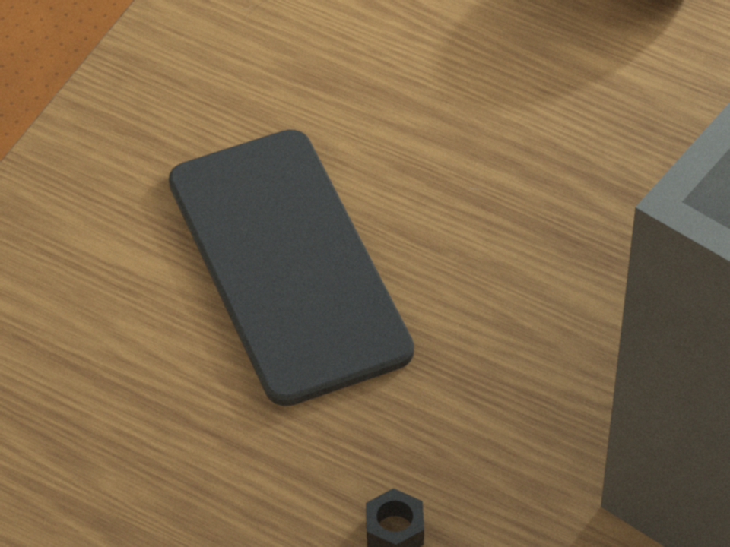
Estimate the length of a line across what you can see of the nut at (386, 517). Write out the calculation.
Physical span ≈ 2.5 cm
Edges: (366, 517), (423, 517)
Span in the image = 423 − 366 = 57 px
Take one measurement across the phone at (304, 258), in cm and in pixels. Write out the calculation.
Physical span ≈ 7.5 cm
Edges: (220, 298), (358, 234)
Span in the image = √((358 − 220)² + (298 − 234)²) = 152 px
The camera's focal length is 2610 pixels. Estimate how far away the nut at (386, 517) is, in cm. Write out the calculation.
Depth = focal length × physical span / span in the image = 2610 × 2.5 / 57 = 114.5 cm
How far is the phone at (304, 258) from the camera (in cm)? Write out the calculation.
Depth = focal length × physical span / span in the image = 2610 × 7.5 / 152 = 128.8 cm
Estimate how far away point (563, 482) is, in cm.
119.1
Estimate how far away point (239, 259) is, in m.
1.259
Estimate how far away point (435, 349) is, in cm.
123.6
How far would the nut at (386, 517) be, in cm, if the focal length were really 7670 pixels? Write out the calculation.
Depth = focal length × physical span / span in the image = 7670 × 2.5 / 57 = 336.4 cm
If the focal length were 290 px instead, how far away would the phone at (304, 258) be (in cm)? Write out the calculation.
Depth = focal length × physical span / span in the image = 290 × 7.5 / 152 = 14.3 cm
